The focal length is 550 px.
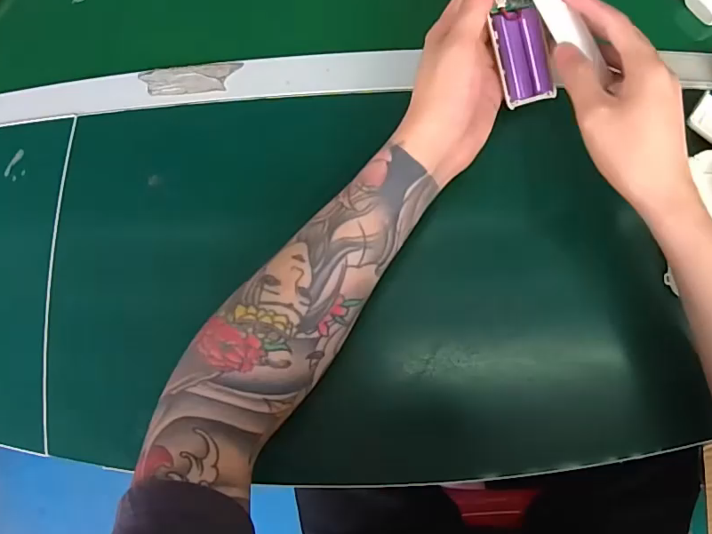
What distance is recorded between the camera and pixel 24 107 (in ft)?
1.440

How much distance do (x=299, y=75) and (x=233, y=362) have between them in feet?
0.808

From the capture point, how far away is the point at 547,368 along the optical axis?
0.363 m

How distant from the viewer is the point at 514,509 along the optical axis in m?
0.660

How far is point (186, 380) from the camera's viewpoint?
31.2cm

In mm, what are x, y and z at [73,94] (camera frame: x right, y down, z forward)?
(-275, -149, 452)

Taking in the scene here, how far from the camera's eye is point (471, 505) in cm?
69.9

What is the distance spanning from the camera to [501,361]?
36.7 centimetres

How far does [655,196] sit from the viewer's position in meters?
0.284

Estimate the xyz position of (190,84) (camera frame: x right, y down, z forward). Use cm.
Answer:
(-14.9, -15.2, 44.2)

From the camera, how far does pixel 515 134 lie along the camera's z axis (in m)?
0.393

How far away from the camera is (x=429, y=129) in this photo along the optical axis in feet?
1.126

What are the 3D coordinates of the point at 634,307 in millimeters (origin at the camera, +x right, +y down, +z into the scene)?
(216, 37, 389)
